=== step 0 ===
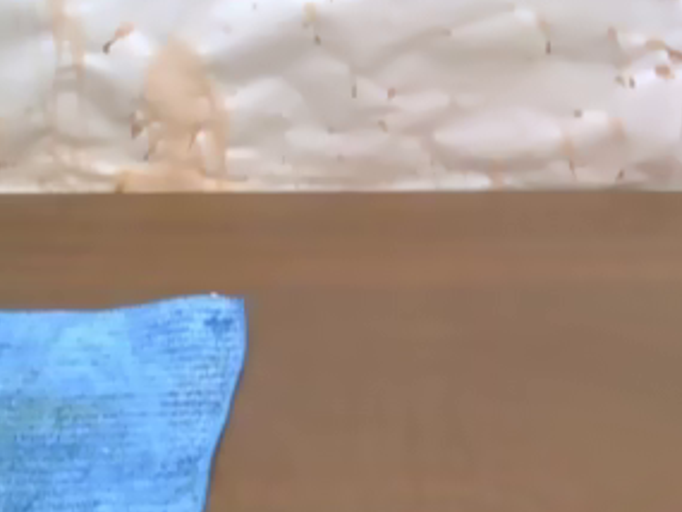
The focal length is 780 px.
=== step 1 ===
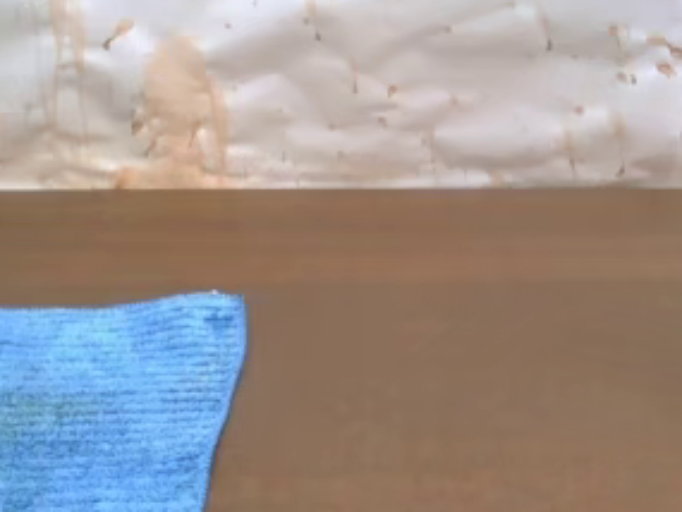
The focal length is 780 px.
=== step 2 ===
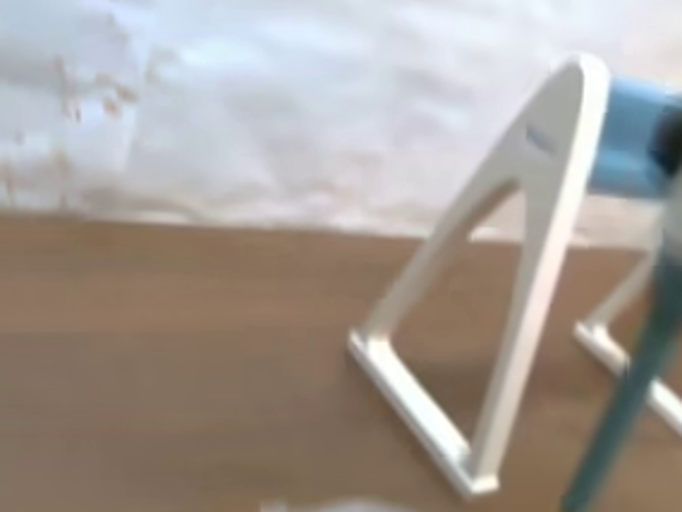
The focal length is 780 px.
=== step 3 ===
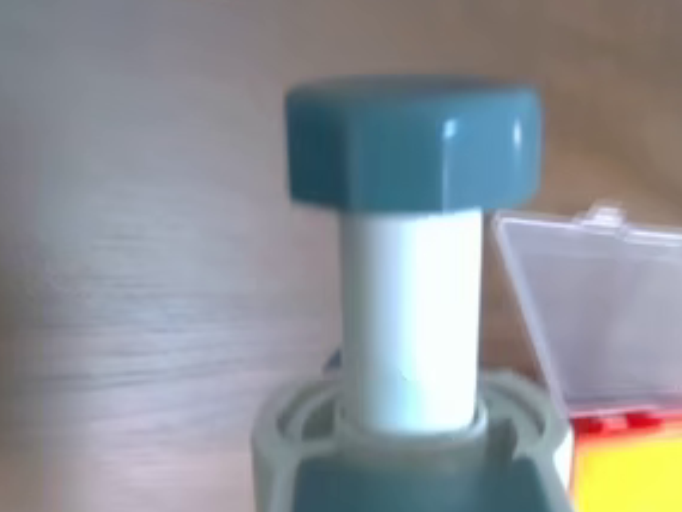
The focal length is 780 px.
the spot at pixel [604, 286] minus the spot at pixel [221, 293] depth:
8.3 cm
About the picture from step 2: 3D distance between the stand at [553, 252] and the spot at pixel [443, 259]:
10.3 cm
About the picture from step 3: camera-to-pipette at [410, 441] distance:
7.9 cm
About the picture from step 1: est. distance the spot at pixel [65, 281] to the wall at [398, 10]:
29.8 cm
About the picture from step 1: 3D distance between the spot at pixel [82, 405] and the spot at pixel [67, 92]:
29.5 cm
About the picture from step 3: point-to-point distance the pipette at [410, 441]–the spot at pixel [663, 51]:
35.4 cm
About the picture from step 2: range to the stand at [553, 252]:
46.5 cm
